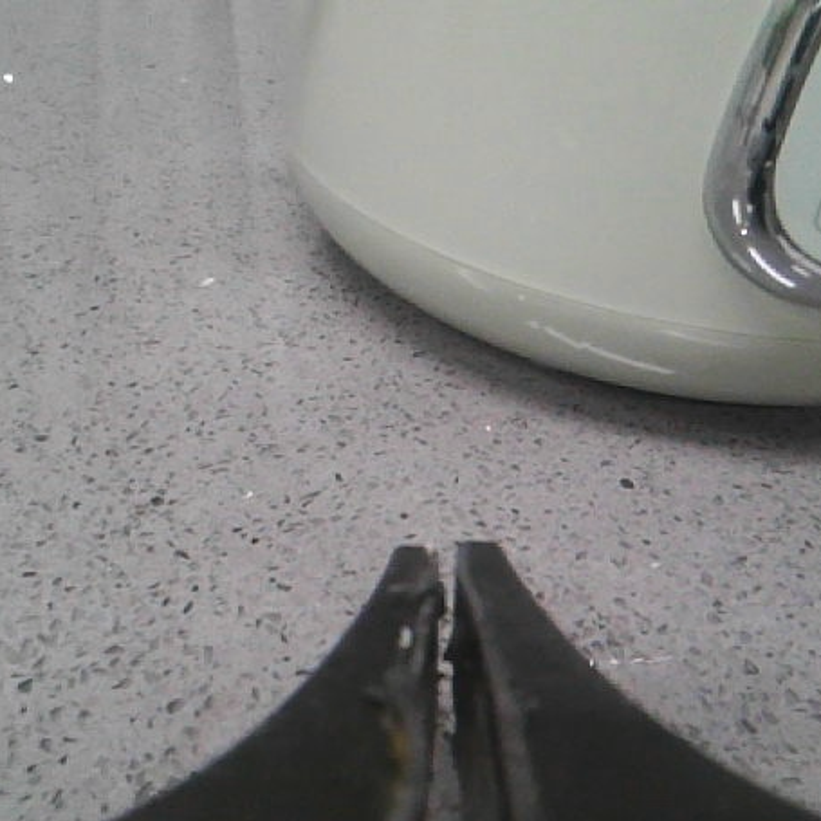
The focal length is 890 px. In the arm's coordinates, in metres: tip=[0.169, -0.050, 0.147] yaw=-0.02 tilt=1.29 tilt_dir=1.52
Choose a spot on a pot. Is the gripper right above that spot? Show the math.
Pot: at (535, 165)
Where the gripper would land: (405, 814)
Error right in the picture ≈ 0.016 m
Error up in the picture ≈ 0.105 m
Picture right, in the arm's axes = (cos(yaw), sin(yaw)) = (cos(-0.02), sin(-0.02)) = (1.000, -0.020)
Picture up, in the arm's axes = (-sin(yaw), cos(yaw)) = (0.020, 1.000)
Move = error right * picture right + error up * picture up = 0.016 * (1.000, -0.020) + 0.105 * (0.020, 1.000) = (0.018, 0.105) m
Target = tip + move = (0.169, -0.050) + (0.018, 0.105) = (0.187, 0.055) m
Length of the move = sqrt(0.018^2 + 0.105^2) = 0.107 m
Lined up (within 0.02 m)? 0.107 >= 0.02, so no
